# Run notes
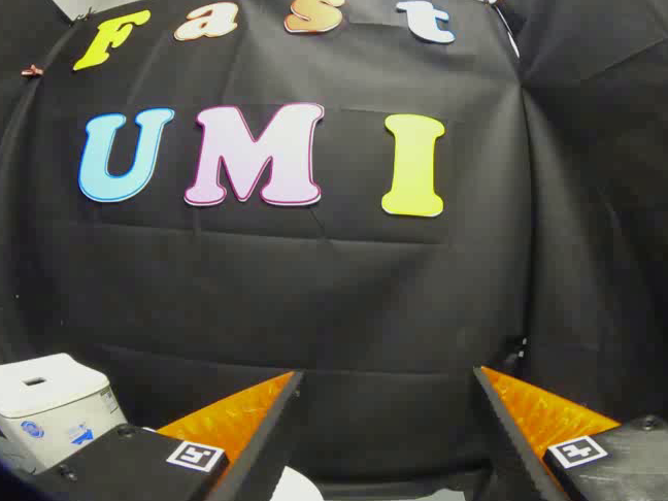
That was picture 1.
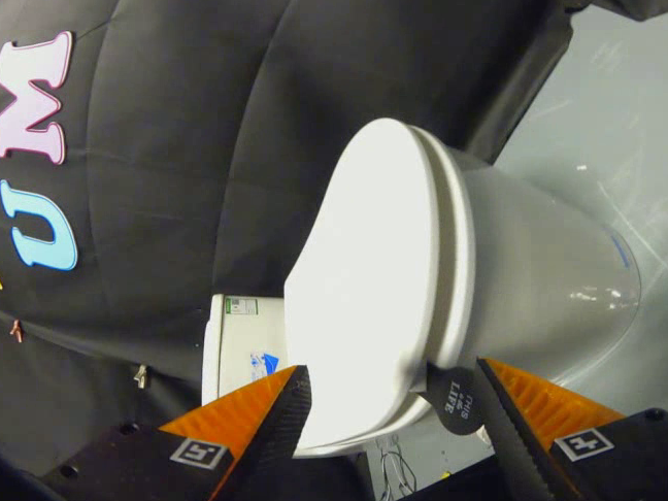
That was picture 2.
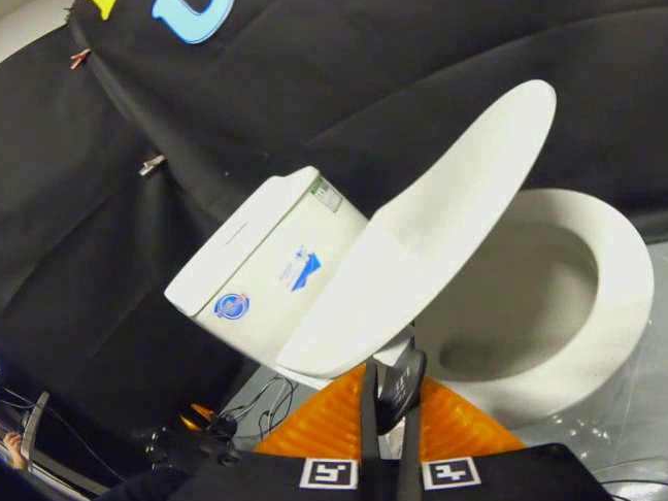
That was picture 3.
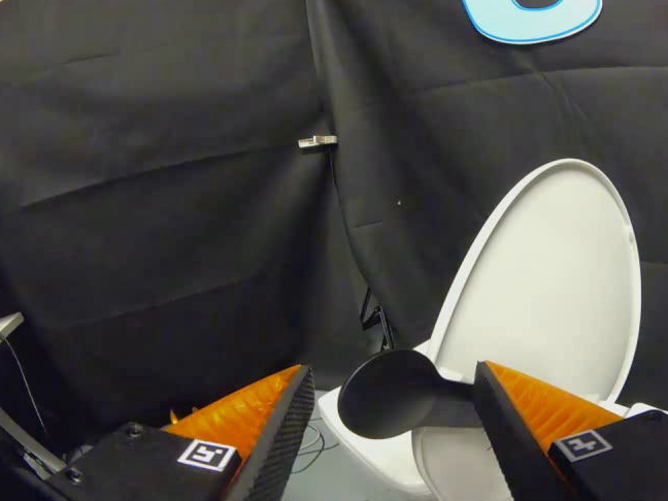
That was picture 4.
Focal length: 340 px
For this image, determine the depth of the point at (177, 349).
It's roughly 0.931 m from the lens.

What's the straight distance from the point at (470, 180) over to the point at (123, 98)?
Somewhere around 0.953 m.

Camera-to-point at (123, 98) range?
The point at (123, 98) sits about 0.697 m away.

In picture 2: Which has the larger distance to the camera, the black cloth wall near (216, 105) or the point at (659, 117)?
The black cloth wall near (216, 105) is deeper.

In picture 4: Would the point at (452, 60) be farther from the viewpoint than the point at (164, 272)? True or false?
False.

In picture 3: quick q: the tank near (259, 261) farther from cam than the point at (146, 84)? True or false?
False.

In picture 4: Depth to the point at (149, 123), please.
I'd estimate 0.761 m.

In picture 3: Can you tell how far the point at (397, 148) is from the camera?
It's roughly 0.737 m from the lens.

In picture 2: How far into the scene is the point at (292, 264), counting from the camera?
It's about 0.898 m away.

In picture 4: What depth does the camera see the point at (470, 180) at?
Maybe 0.737 m.

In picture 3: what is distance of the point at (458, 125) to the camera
It's about 0.606 m away.

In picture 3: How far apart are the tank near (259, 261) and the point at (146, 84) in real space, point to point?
Straight line: 1.118 m.

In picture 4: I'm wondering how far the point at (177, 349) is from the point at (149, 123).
Roughly 0.747 m.

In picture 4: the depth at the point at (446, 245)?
Approximately 0.888 m.

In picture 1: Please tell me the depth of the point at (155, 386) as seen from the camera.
0.755 m.

